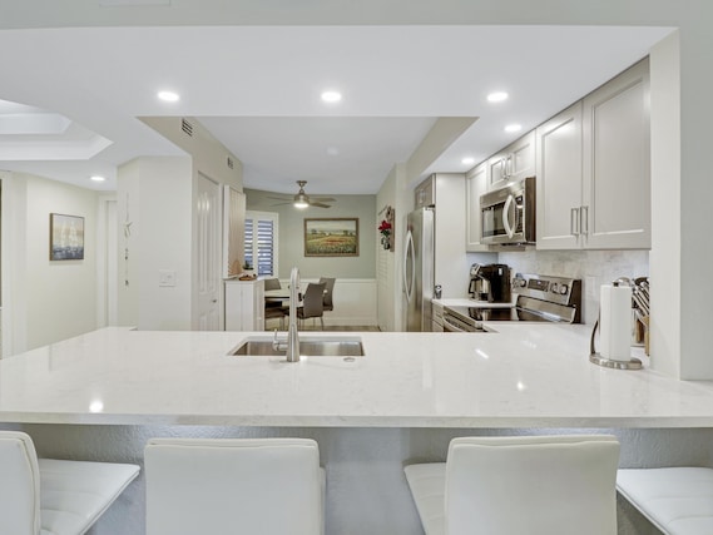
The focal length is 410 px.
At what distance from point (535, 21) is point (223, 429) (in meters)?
1.81

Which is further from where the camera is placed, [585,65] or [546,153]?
[546,153]

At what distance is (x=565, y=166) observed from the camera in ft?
7.42

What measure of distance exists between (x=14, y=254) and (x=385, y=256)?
4.48m

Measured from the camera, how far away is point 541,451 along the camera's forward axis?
3.11 feet

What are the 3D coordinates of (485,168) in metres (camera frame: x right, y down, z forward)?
(1.08, -0.83, 3.47)

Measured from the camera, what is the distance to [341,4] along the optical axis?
4.79 feet

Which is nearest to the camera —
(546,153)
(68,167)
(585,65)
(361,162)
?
(585,65)

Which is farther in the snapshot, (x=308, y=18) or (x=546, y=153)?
(x=546, y=153)

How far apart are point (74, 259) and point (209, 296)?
230 centimetres

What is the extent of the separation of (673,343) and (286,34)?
5.87ft

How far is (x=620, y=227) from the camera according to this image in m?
1.82

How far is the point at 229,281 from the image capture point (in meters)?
4.26

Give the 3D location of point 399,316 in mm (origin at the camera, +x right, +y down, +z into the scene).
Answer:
(517, 600, 5023)

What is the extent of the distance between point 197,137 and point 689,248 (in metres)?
3.37

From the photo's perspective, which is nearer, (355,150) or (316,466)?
(316,466)

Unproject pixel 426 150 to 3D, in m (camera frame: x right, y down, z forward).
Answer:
(0.65, -1.09, 3.85)

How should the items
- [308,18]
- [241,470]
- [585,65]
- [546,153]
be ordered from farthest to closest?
[546,153], [585,65], [308,18], [241,470]

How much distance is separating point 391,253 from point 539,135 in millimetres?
3117

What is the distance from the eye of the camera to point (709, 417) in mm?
1139

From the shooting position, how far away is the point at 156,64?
1.71m

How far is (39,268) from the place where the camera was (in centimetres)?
429

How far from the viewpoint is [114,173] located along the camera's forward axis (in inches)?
163
